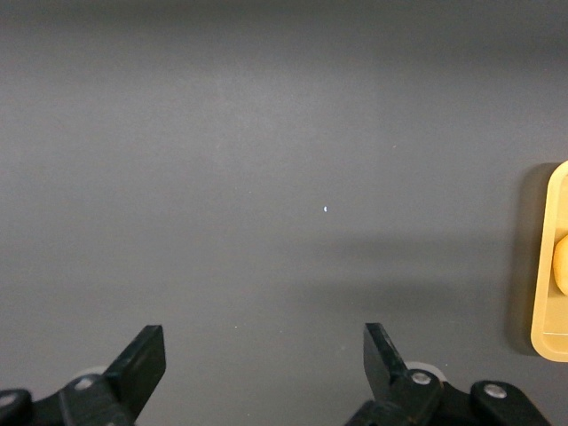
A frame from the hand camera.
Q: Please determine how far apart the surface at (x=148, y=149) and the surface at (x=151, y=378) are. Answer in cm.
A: 41.0 centimeters.
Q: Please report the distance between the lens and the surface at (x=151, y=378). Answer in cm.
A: 13.7 centimeters.
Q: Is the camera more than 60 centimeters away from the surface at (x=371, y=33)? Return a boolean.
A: False
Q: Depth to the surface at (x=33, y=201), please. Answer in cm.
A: 51.5 centimeters.
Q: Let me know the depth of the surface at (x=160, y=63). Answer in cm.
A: 46.8 centimeters.
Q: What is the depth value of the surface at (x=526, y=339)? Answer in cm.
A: 47.2 centimeters.
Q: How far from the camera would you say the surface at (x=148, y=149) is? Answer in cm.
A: 48.6 centimeters.
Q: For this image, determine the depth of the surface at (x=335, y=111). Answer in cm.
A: 45.4 centimeters.
